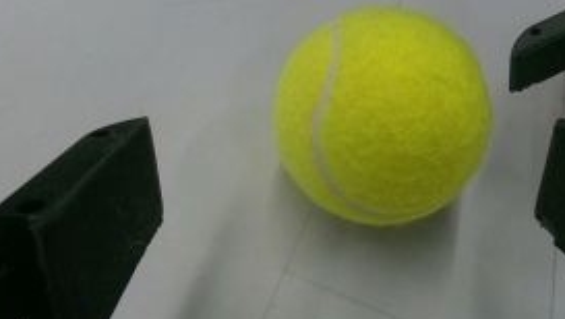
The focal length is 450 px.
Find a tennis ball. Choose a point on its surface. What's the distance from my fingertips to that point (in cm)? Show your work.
Where the fingertips would meet: pixel (340, 160), depth ≈ 10.8 cm
Tennis ball: pixel (383, 106), depth ≈ 11.2 cm
Ahead = object depth − fingertip depth = 11.2 − 10.8 = 0.4 cm
Right of the fingertips ≈ 1.1 cm
Down from the fingertips ≈ -1.4 cm
Total distance = √(ahead² + right² + down²) = √(0.4² + 1.1² + (-1.4)²) = 1.8 cm
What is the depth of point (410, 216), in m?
0.130
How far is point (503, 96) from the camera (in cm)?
21.4
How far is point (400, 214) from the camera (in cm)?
12.8
